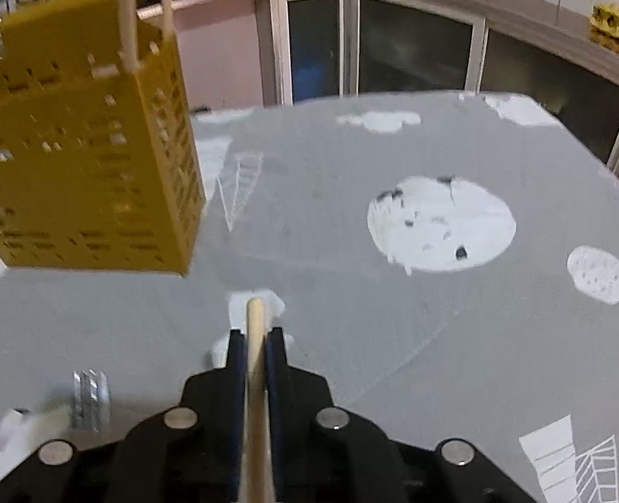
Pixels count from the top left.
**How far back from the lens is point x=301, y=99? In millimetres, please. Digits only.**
1422

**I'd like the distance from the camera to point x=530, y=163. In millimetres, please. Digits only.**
331

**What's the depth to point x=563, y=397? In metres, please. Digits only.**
0.182

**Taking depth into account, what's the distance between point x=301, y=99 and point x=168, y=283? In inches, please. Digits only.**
51.9

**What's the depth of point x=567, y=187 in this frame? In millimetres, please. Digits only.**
310

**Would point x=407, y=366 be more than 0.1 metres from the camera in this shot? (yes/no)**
yes

